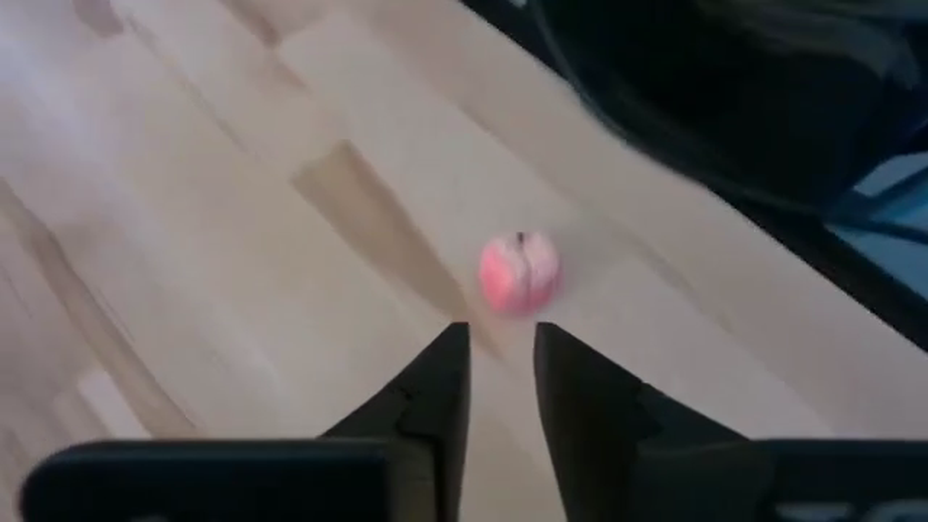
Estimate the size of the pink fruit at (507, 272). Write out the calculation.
Real size: about 3.0 cm
Opposite edges: (479, 272), (558, 272)
Size in pixels = 558 - 479 = 79 px
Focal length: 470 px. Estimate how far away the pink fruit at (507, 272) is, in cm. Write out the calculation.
Depth = focal length * real size / size in pixels = 470 * 3.0 / 79 = 17.8 cm
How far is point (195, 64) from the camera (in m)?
0.230
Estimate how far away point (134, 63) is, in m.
0.228
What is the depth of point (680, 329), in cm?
18.6
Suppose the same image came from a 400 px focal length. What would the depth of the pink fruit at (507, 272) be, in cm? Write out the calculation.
Depth = focal length * real size / size in pixels = 400 * 3.0 / 79 = 15.2 cm
